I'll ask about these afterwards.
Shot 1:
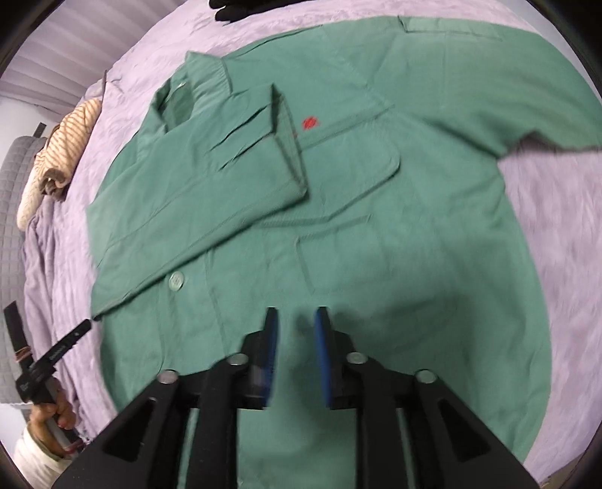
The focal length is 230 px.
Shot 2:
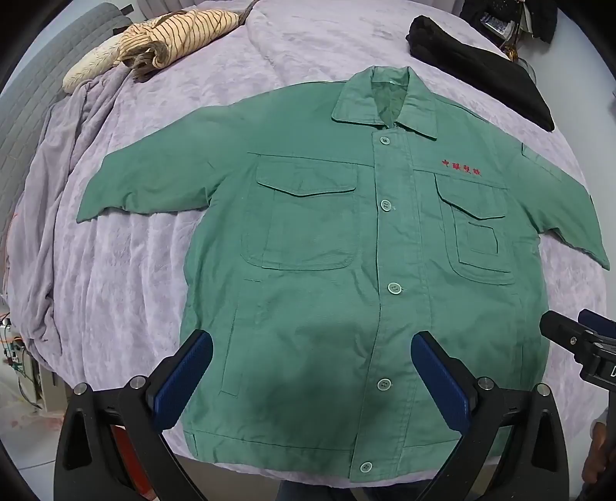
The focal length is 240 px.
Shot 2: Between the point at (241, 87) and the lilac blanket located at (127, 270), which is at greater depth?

point at (241, 87)

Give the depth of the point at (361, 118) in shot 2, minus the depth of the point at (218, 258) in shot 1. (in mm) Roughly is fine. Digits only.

128

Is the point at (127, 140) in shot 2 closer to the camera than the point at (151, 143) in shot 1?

no

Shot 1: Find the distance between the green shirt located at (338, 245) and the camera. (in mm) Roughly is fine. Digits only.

155

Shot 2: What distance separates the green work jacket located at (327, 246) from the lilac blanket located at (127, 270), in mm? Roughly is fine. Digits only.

301

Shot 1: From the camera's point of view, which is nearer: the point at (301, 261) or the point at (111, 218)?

point at (301, 261)

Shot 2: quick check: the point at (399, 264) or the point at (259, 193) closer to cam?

point at (399, 264)

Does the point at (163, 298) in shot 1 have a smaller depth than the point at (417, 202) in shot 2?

yes

